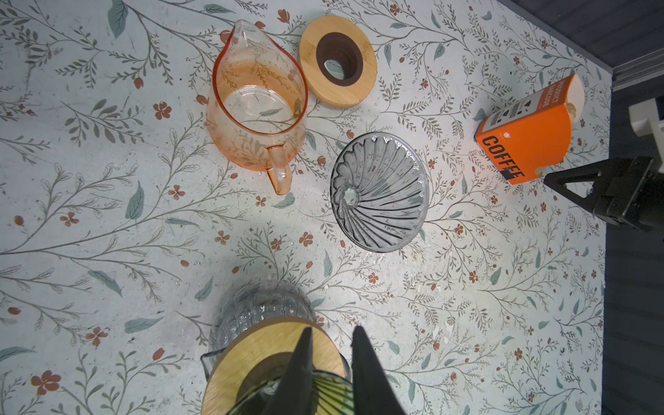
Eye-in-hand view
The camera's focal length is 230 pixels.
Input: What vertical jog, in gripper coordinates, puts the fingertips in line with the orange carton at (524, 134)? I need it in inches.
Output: Up 1.0 inches.
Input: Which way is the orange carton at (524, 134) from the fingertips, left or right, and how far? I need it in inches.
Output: Right 10.8 inches.
